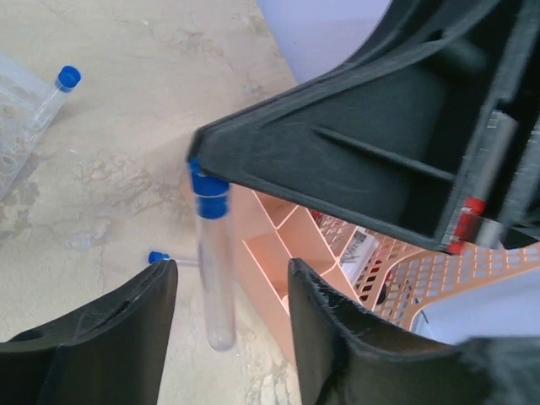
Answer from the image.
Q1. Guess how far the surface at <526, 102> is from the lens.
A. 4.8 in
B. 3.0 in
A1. A. 4.8 in

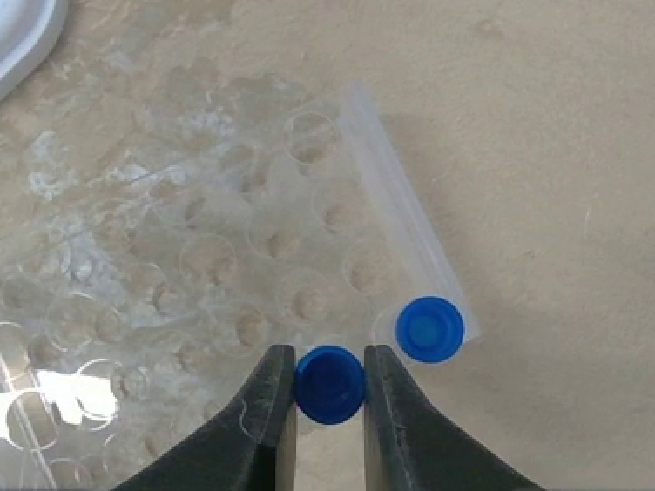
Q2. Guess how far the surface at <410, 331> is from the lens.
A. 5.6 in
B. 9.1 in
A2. A. 5.6 in

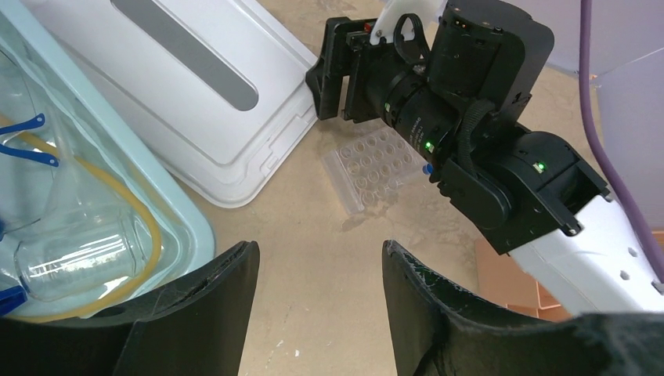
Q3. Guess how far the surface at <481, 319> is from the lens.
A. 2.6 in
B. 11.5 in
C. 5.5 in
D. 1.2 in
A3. A. 2.6 in

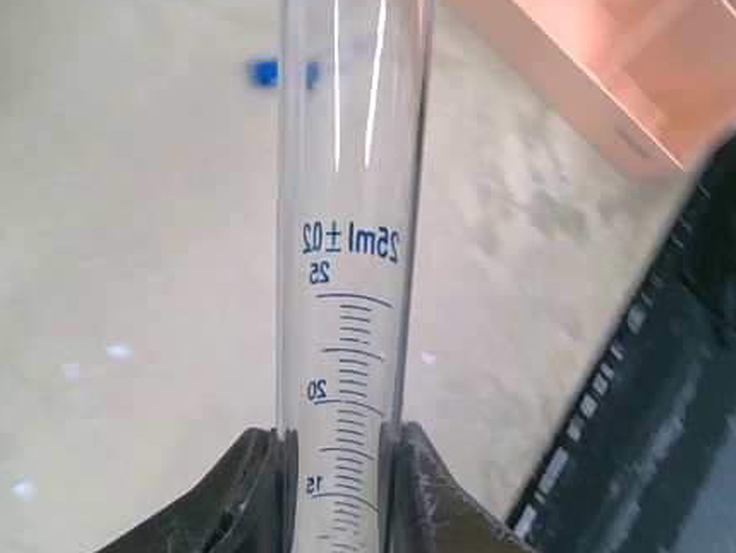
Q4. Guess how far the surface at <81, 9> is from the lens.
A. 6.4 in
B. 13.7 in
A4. B. 13.7 in

